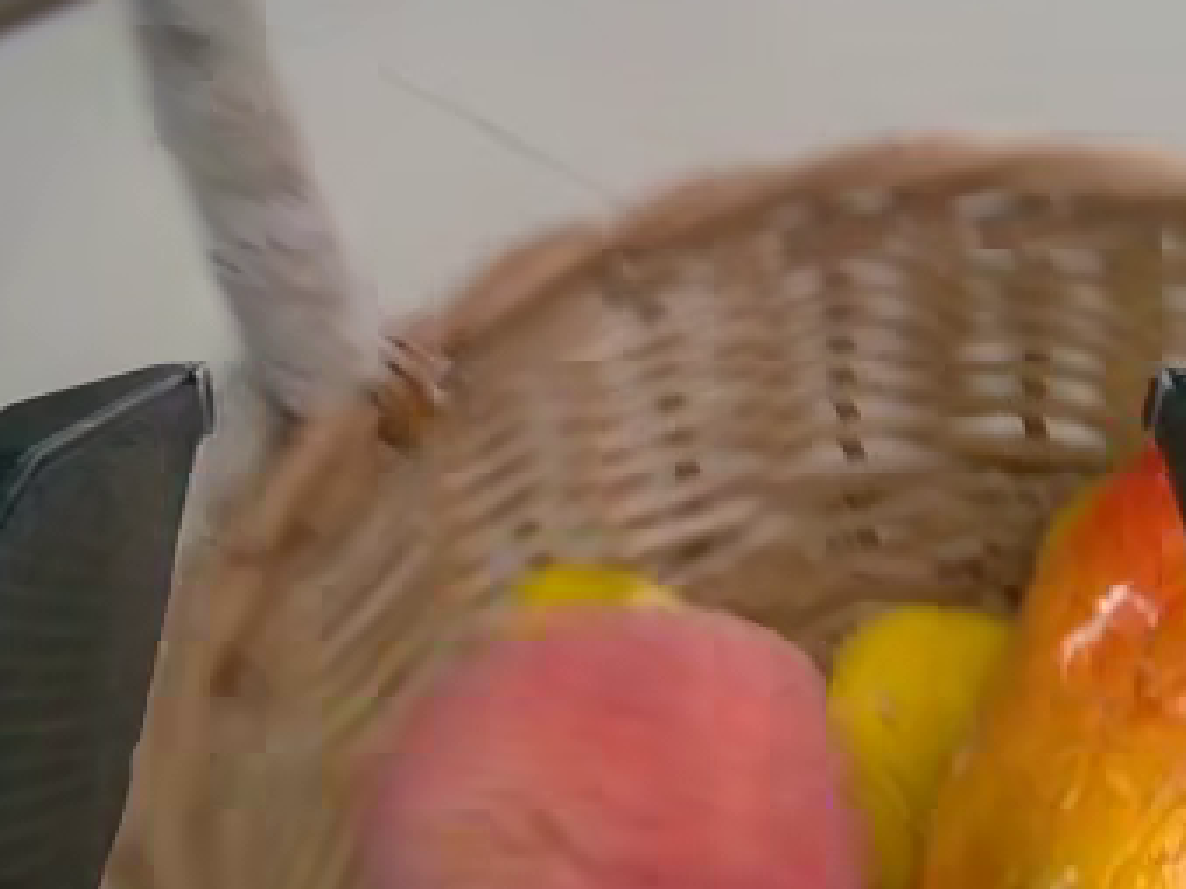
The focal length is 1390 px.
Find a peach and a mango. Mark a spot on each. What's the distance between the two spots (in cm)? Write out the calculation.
Peach: pixel (613, 887), depth ~ 15.1 cm
Mango: pixel (1107, 862), depth ~ 15.3 cm
Difference across the image ~ 5.5 cm
Depth difference = 15.3 - 15.1 = 0.2 cm
Total distance = sqrt(difference across the image**2 + depth difference**2) = sqrt(5.5**2 + 0.2**2) = 5.5 cm
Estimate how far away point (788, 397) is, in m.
0.254
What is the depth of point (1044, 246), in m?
0.235
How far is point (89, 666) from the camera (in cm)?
7.8
